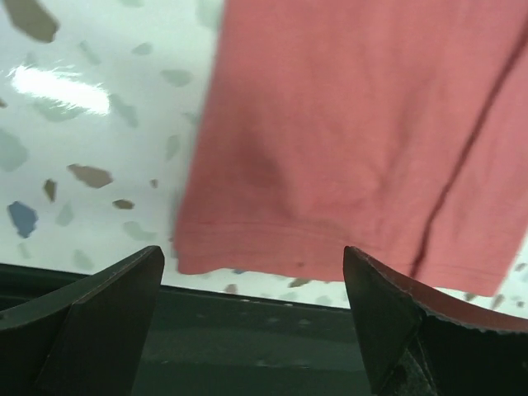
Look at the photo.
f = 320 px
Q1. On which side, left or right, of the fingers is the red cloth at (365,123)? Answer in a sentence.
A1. To grasp the red cloth, the jaws have to slide right.

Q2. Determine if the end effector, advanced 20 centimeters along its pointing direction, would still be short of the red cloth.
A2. no

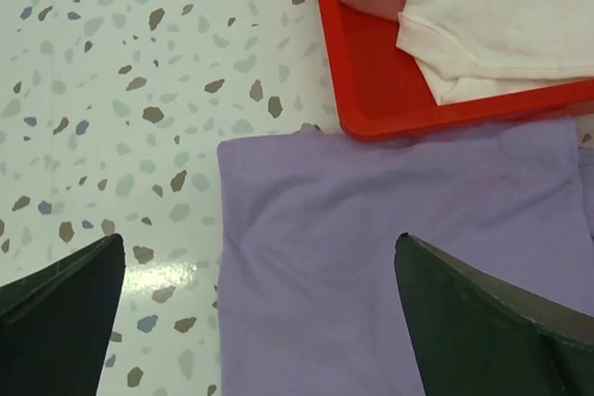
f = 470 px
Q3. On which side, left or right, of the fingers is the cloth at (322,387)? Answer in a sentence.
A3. To grasp the cloth at (322,387), the jaws have to slide right.

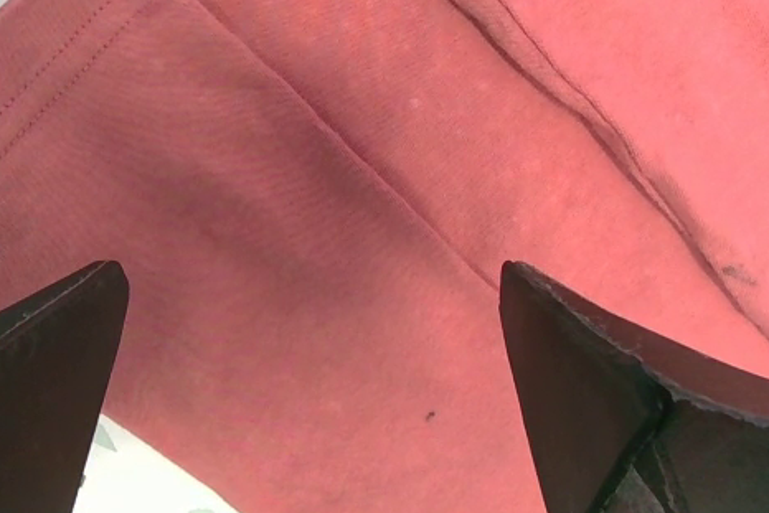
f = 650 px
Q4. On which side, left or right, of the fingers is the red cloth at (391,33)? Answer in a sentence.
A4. To grasp the red cloth, the jaws have to slide right.

